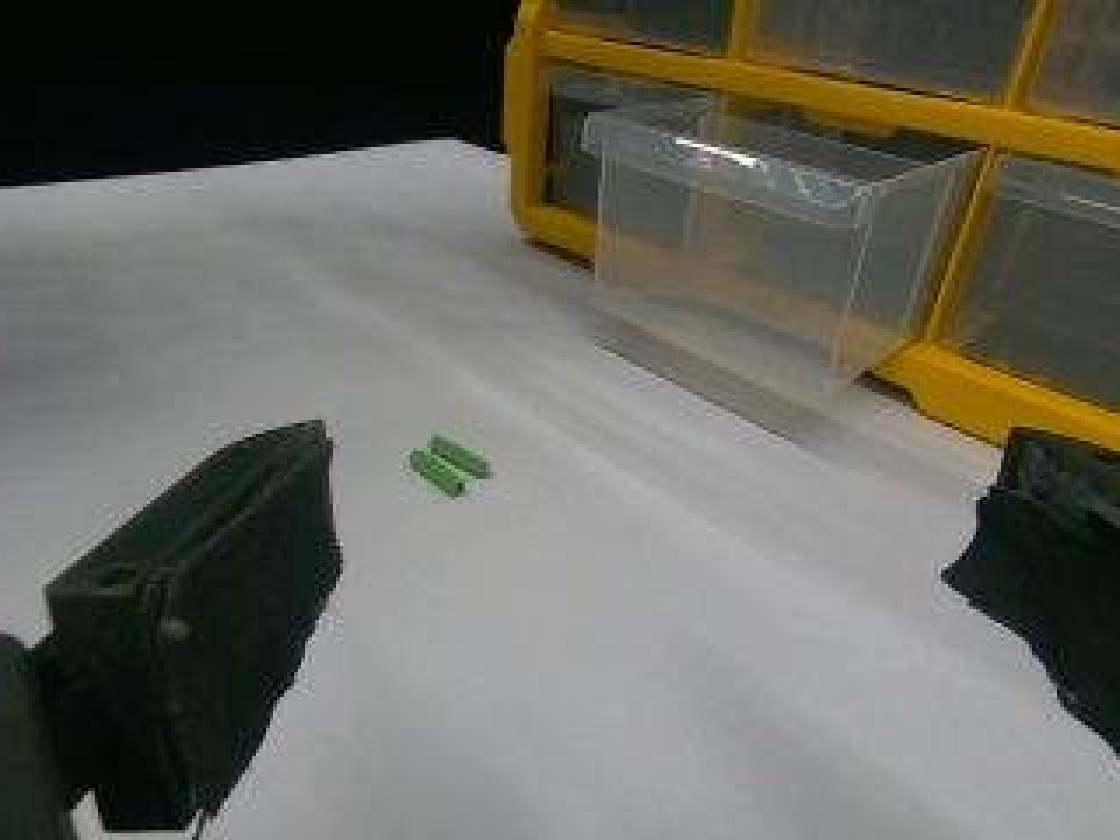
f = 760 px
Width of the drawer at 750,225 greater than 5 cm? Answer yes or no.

yes

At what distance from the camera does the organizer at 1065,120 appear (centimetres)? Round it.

26 cm

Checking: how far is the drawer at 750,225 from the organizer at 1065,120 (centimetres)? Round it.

12 cm

